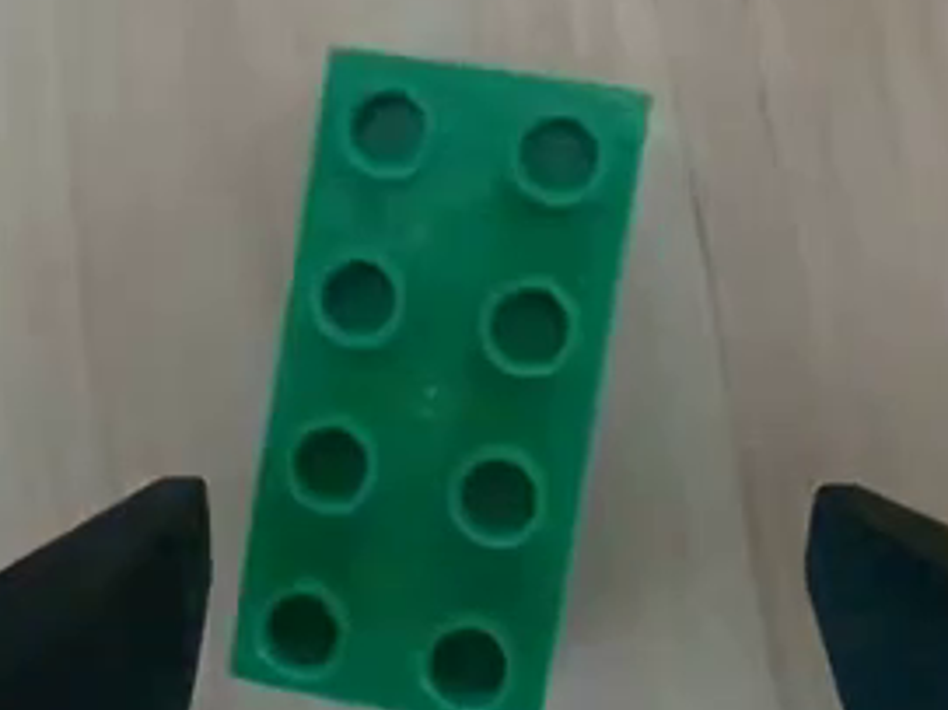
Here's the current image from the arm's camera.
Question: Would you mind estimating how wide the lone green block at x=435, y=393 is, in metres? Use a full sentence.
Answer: The breadth of the lone green block at x=435, y=393 is about 0.030 m.

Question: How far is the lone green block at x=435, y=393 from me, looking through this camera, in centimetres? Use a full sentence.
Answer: From the viewpoint of this photo, the lone green block at x=435, y=393 is 10.6 cm away.

